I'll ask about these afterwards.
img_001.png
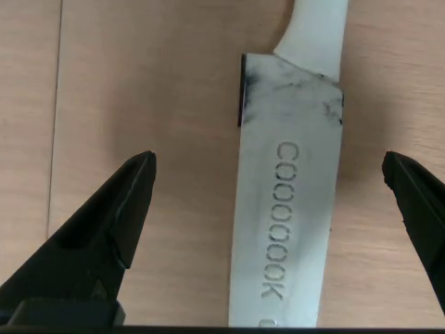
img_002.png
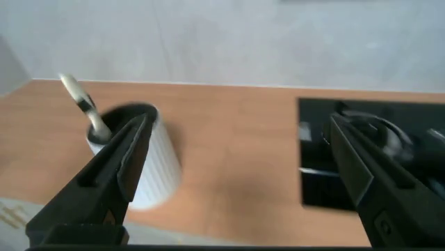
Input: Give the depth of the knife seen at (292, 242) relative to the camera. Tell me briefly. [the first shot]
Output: 13.9 centimetres.
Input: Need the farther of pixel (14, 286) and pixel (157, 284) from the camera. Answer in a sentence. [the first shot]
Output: My answer is pixel (157, 284).
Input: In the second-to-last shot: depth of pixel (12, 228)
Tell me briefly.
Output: About 15.3 centimetres from the camera.
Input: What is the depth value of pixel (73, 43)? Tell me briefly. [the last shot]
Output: 94.0 centimetres.
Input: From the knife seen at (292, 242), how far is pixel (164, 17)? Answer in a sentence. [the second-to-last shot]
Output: That's roughly 12.1 centimetres.
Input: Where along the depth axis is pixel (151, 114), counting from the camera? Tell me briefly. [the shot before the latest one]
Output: Estimated at 14.8 centimetres.
